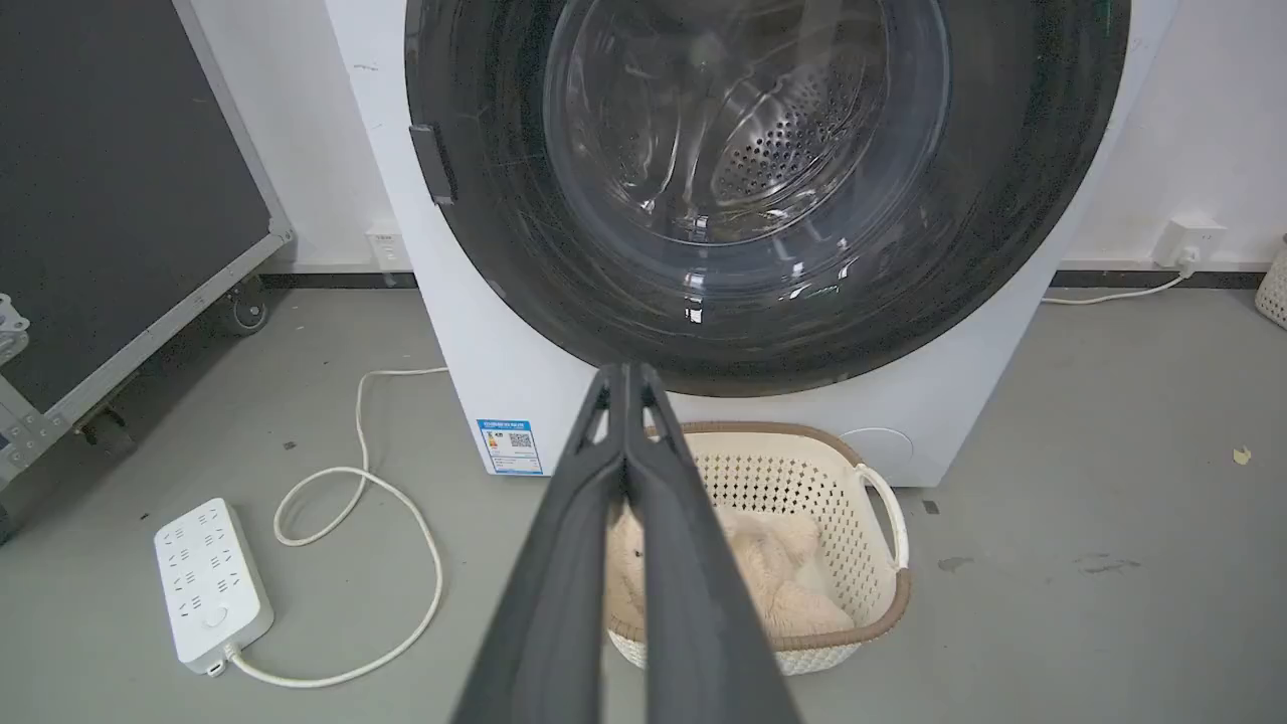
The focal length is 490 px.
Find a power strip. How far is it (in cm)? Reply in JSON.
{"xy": [216, 601], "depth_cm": 56.0}
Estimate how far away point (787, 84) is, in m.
0.40
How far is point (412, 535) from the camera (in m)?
0.65
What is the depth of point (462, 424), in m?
0.80
